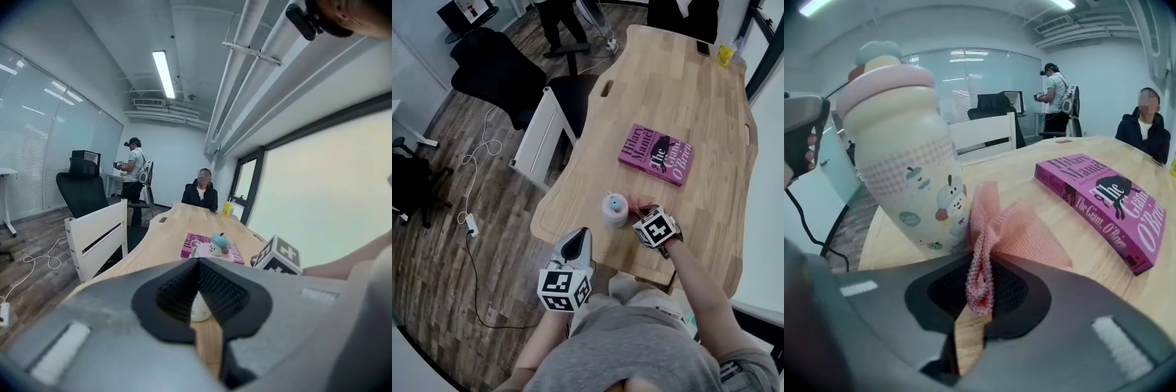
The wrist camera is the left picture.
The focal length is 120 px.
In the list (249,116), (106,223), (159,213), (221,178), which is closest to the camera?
(106,223)

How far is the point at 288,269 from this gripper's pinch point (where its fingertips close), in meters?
0.144

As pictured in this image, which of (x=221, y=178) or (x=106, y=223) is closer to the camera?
(x=106, y=223)

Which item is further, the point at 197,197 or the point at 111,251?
the point at 197,197

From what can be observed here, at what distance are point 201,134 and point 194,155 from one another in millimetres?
715

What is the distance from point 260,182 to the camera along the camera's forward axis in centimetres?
148.7

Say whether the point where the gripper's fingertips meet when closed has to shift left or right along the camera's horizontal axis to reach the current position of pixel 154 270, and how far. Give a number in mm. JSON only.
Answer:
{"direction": "left", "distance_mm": 39}

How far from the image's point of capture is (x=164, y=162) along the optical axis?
11.098 ft

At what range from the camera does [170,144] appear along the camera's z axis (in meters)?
3.339

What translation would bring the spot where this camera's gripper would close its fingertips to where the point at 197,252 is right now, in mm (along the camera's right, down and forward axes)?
(-3, 41, 78)

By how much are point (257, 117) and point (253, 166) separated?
0.780 m

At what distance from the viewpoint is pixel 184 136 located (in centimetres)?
332.2

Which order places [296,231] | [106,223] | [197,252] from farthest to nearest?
[296,231] > [106,223] > [197,252]

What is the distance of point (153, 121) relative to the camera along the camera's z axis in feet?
10.730

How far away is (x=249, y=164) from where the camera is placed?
1950mm

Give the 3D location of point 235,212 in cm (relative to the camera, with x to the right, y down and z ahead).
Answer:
(73.5, 30.6, 207.6)

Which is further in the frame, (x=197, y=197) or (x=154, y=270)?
(x=197, y=197)

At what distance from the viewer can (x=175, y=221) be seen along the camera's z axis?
2.471ft

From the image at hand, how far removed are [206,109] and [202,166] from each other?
63.62 inches

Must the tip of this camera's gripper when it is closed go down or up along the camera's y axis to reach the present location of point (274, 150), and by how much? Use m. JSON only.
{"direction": "up", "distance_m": 0.651}

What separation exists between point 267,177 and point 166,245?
57.42 inches

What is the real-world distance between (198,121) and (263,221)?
292.3 centimetres

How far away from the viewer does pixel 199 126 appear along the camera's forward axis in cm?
303.0

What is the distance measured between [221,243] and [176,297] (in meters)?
0.116

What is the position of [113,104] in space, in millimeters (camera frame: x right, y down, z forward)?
(-2216, -2504, 2256)

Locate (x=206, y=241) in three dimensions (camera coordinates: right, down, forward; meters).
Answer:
(0.046, 0.204, 0.492)

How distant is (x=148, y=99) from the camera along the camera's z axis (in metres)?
2.500
